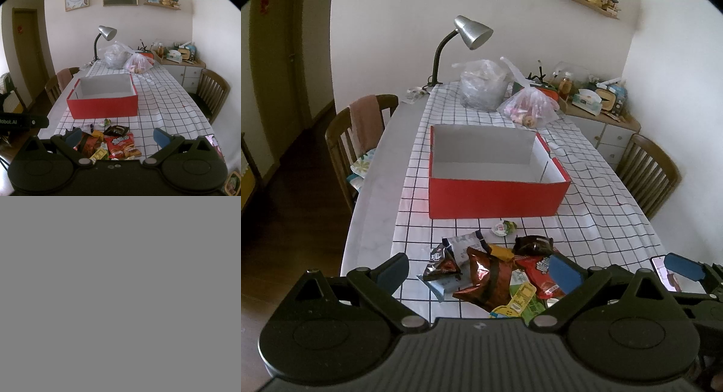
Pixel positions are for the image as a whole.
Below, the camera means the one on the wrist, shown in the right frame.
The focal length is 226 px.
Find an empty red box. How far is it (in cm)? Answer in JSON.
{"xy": [497, 199], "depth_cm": 43.0}
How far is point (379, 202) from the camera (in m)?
0.463
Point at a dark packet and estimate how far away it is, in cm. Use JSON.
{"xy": [533, 244], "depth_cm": 39.3}
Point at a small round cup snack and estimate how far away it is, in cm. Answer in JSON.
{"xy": [503, 227], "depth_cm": 43.9}
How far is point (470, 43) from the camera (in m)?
0.767
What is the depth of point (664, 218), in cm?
97.1
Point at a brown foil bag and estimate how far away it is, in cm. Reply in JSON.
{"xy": [488, 280], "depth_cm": 30.9}
